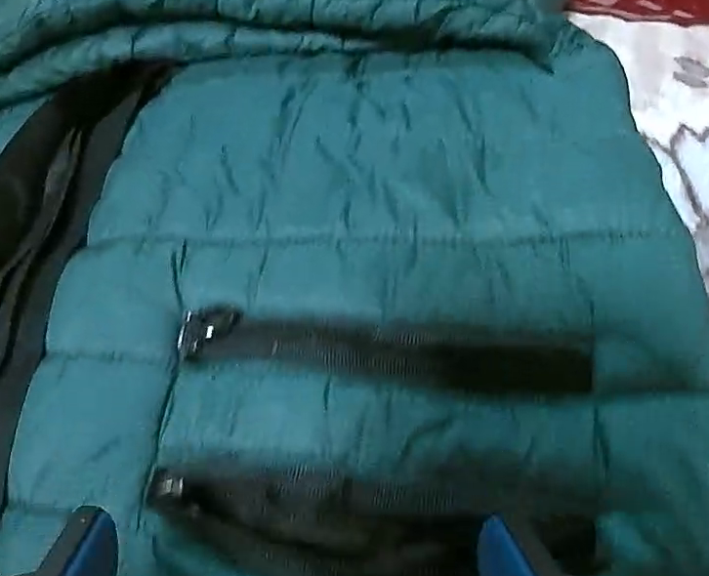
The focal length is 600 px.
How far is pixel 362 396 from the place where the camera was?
151 millimetres

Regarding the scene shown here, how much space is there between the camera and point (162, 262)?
7.25 inches

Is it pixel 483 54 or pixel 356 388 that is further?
pixel 483 54

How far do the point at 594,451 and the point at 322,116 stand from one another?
0.499 ft

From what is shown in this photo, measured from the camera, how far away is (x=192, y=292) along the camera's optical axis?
176 millimetres

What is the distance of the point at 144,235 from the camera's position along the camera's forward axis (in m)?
0.193

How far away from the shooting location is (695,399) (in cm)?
13.9

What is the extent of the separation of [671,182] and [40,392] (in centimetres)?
24.4

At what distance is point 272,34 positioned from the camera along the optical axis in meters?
0.257

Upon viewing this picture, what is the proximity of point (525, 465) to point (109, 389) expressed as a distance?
114 millimetres

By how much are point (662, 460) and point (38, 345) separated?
181 millimetres

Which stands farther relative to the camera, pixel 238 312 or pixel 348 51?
pixel 348 51

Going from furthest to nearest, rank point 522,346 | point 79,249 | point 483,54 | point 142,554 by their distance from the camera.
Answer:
point 483,54 → point 79,249 → point 522,346 → point 142,554

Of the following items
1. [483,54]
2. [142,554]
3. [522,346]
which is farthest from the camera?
[483,54]

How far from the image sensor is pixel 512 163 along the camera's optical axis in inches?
7.69

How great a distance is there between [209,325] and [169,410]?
0.090 feet

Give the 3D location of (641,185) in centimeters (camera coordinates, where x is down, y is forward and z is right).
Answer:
(-3.6, 18.1, 9.4)

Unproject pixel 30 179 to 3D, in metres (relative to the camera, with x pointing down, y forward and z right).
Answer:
(-0.049, 0.221, -0.132)

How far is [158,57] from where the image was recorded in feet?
0.863

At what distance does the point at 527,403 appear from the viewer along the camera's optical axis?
0.146 metres

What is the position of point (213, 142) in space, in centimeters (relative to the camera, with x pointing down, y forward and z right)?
(-5.6, 22.0, -5.2)

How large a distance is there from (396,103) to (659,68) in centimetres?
17.2

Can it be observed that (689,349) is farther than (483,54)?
No
